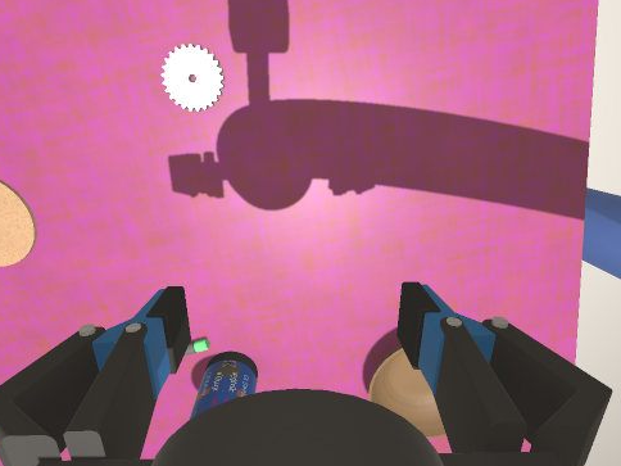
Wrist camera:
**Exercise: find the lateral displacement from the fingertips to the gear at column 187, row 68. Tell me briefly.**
Estimate: 0.086 m to the left.

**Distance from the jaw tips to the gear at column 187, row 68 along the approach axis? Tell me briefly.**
Estimated 0.187 m.

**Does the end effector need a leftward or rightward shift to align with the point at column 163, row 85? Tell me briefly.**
The point at column 163, row 85? left.

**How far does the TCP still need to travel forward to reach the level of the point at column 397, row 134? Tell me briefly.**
The point at column 397, row 134: 0.196 m.

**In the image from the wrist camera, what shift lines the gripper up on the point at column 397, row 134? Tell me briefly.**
0.096 m to the right and 0.064 m up should do it.

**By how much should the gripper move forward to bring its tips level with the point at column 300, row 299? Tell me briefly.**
Roughly 0.196 m.

